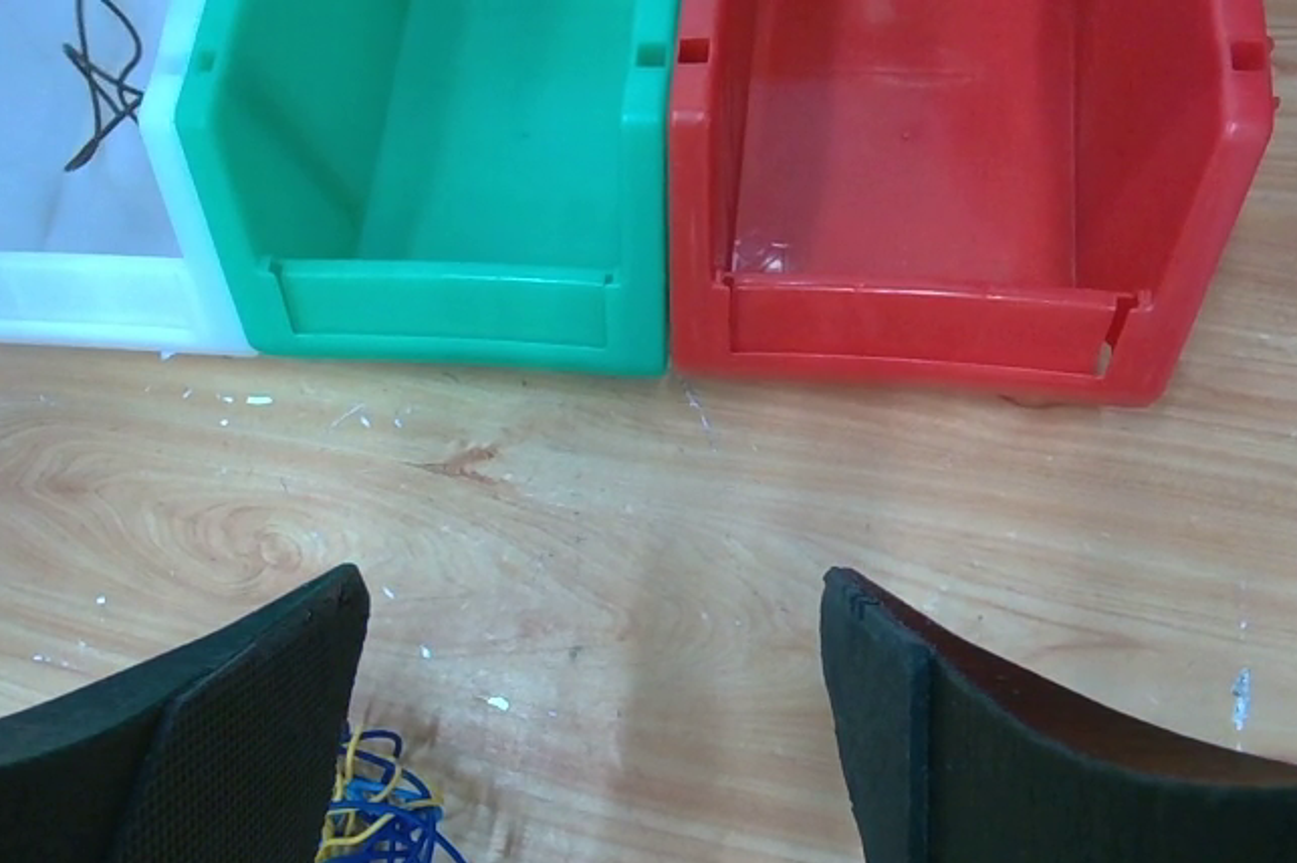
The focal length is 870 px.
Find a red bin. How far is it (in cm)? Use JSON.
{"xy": [961, 166], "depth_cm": 25.9}
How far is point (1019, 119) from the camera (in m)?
0.26
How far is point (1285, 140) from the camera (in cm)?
24.8
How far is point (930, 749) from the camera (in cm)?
9.5
